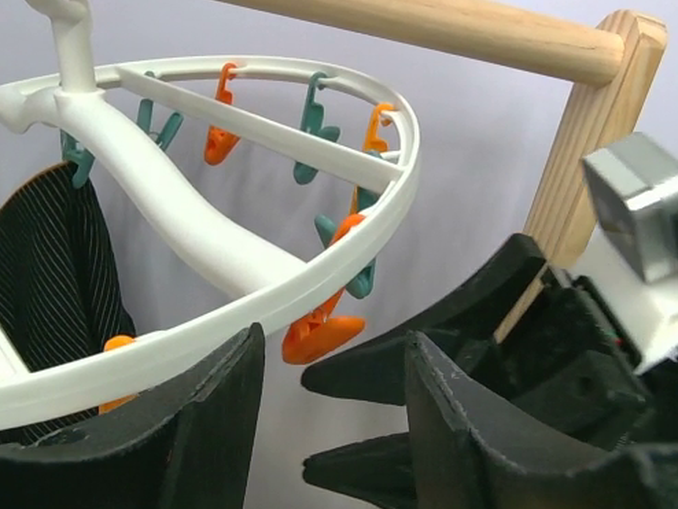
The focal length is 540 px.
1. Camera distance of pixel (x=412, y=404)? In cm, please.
Around 12.5 cm.
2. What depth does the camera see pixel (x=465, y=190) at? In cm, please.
Around 49.4 cm.
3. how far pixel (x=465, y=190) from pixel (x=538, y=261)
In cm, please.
Around 28.6 cm.
